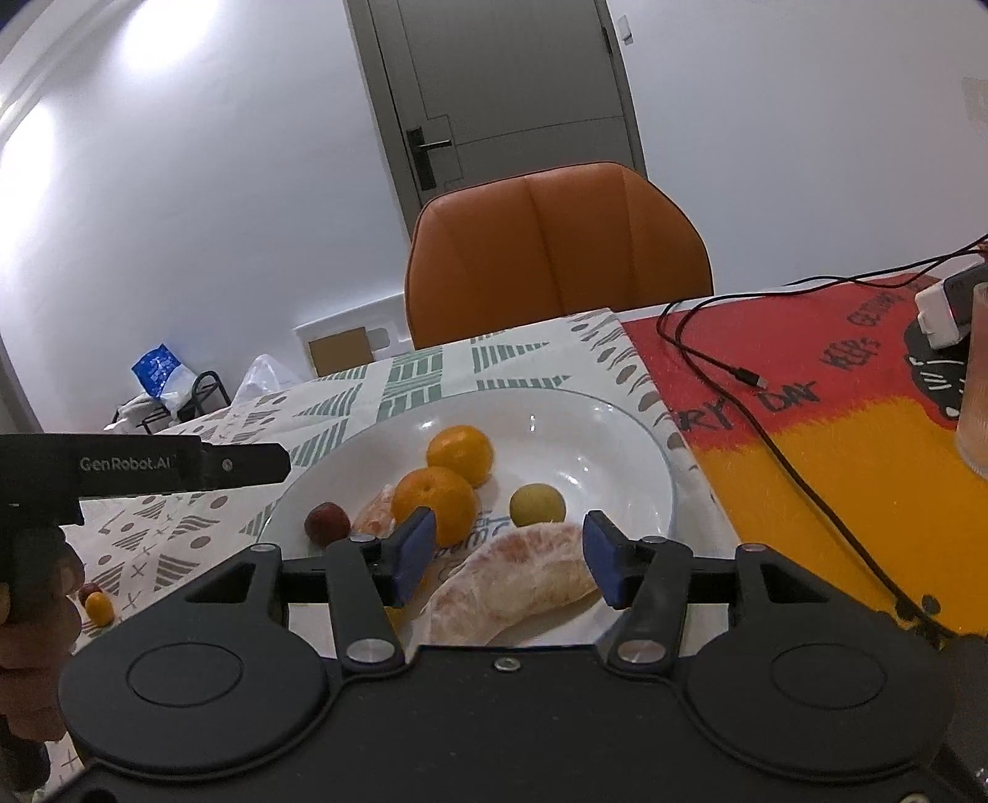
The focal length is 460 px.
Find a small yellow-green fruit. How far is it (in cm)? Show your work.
Position in the image: (538, 504)
Opposite edges: (509, 507), (564, 500)
Size in the image = √((564 − 509)² + (507 − 500)²) = 55 px
Physical size ≈ 2.6 cm
Distance from the camera = focal length × physical size ÷ size in the image = 460 × 2.6 ÷ 55 = 21.7 cm
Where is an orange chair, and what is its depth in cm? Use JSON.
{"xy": [556, 248], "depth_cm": 69.6}
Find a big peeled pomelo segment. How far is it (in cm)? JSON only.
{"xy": [513, 581], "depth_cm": 17.6}
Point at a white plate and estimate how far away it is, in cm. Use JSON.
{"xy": [618, 445], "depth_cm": 21.9}
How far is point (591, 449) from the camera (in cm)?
23.1
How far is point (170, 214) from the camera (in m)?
1.353
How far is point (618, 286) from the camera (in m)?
0.699
